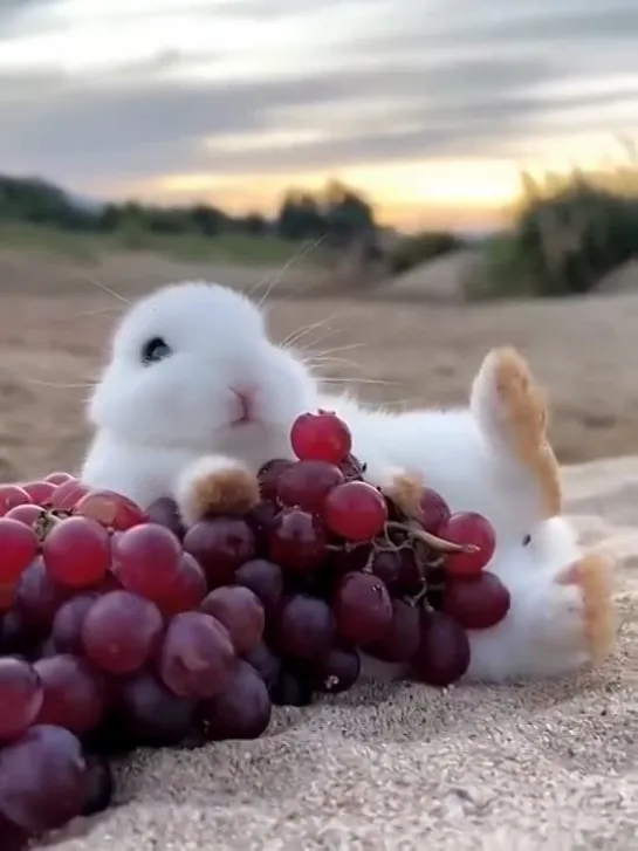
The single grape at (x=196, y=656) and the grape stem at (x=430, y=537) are 10 centimetres apart.
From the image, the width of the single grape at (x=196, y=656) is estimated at 2 centimetres.
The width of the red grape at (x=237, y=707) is 2 centimetres.
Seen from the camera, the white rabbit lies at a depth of 59 centimetres.
